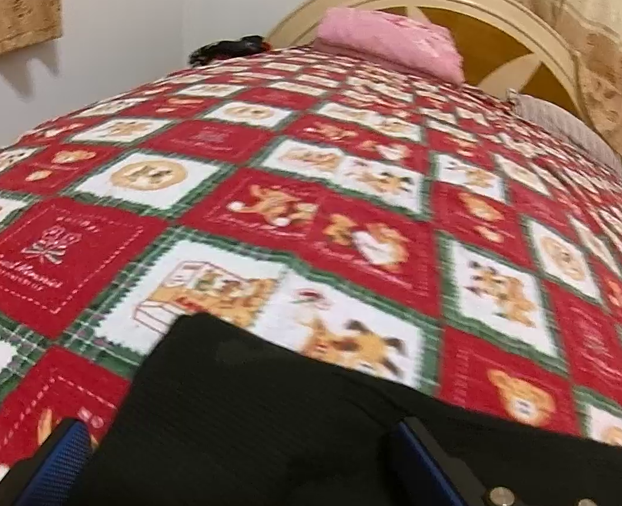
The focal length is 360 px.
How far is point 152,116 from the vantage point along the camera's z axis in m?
0.355

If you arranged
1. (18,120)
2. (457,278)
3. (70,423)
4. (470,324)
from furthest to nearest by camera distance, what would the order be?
(18,120), (457,278), (470,324), (70,423)

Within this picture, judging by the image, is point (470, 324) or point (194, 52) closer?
point (470, 324)

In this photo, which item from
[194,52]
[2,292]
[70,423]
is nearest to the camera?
[70,423]

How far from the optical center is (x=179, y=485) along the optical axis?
0.076 meters

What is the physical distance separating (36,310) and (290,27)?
1.791m

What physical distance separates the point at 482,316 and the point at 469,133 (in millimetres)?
454

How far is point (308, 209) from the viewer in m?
0.231

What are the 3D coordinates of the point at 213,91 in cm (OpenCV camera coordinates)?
(-12.4, -23.1, 45.9)

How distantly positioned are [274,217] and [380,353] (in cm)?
10.7

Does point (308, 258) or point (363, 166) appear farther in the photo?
point (363, 166)

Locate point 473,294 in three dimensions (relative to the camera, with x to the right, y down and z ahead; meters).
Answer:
(0.096, 0.020, 0.196)

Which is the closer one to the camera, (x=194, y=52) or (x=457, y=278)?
(x=457, y=278)

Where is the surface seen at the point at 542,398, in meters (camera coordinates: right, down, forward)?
(0.121, 0.064, 0.144)

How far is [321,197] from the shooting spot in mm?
248

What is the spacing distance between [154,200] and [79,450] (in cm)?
16.4

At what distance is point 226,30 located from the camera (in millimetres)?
1605

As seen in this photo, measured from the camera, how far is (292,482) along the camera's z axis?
3.35 inches

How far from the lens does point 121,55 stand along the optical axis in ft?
4.188

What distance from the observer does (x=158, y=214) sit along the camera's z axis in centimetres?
19.8

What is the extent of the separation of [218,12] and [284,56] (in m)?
0.968

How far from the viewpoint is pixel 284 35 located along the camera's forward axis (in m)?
1.542

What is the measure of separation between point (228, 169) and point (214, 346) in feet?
0.603
